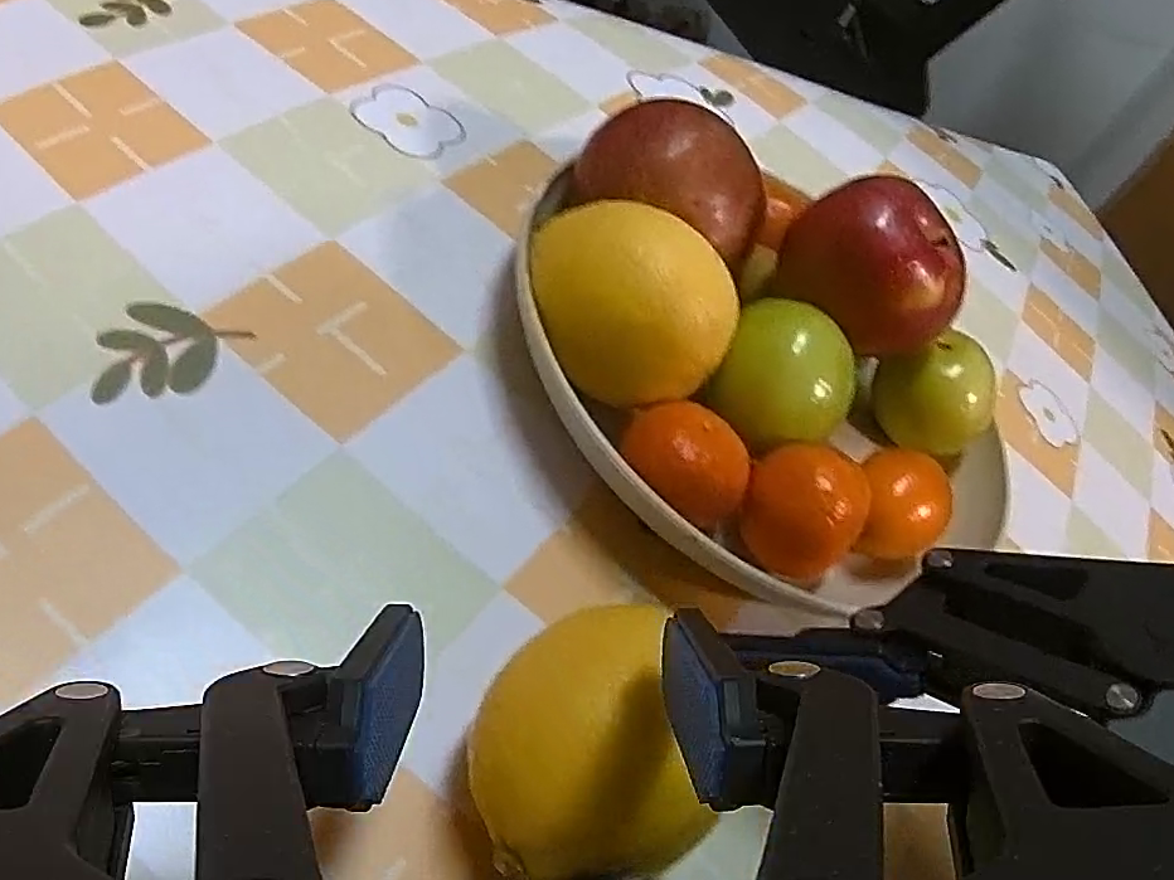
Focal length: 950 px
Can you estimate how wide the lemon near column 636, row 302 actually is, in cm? around 5.5 centimeters
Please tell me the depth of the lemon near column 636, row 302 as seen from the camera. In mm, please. around 246 millimeters
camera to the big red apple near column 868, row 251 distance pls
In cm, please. around 27.2 centimeters
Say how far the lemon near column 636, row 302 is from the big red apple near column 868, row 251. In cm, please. around 8.2 centimeters
